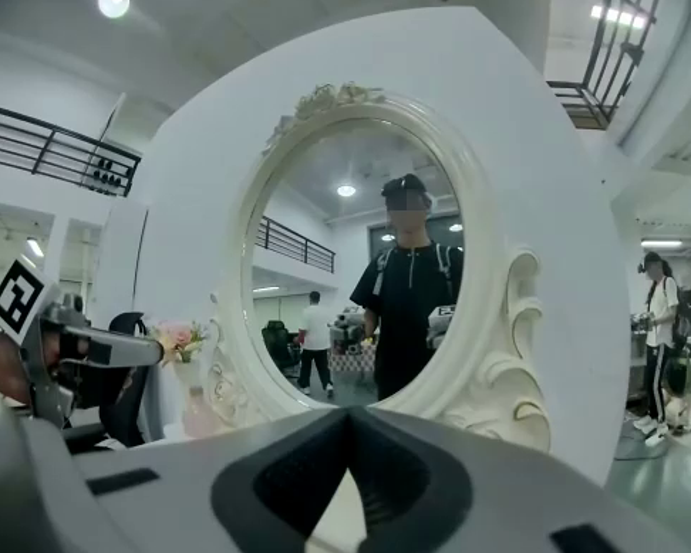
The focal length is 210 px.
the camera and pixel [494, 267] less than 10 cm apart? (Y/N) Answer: N
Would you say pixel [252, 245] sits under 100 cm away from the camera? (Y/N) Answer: Y
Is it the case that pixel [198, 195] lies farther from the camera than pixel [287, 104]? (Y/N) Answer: Y
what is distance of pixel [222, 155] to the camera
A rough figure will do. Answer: roughly 64 cm
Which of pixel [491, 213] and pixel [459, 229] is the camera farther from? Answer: pixel [459, 229]
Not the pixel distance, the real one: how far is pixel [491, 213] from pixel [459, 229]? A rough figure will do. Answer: roughly 6 cm
